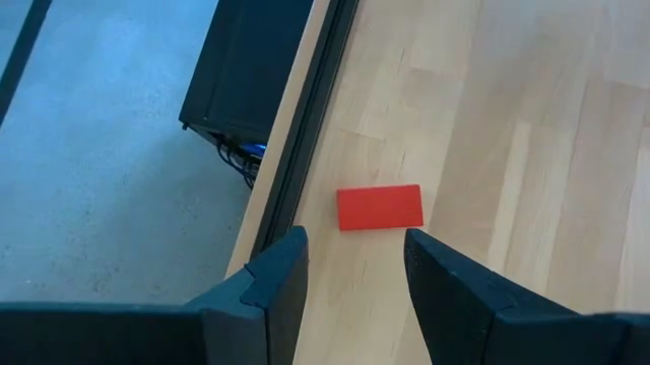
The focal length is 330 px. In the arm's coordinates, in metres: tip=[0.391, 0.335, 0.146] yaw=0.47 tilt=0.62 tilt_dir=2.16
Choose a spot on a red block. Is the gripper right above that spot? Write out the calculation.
Red block: at (379, 207)
Where the gripper would land: (358, 261)
Offset right in the picture ≈ 0.015 m
Offset up in the picture ≈ 0.037 m
Picture right, in the arm's axes = (cos(yaw), sin(yaw)) = (cos(0.47), sin(0.47)) = (0.892, 0.453)
Picture up, in the arm's axes = (-sin(yaw), cos(yaw)) = (-0.453, 0.892)
Move = offset right * picture right + offset up * picture up = 0.015 * (0.892, 0.453) + 0.037 * (-0.453, 0.892) = (-0.003, 0.040) m
Goal = tip + move = (0.391, 0.335) + (-0.003, 0.040) = (0.388, 0.375) m
Distance to move = sqrt((-0.003)^2 + 0.040^2) = 0.040 m
Lined up (within 0.02 m)? 0.040 >= 0.02, so no
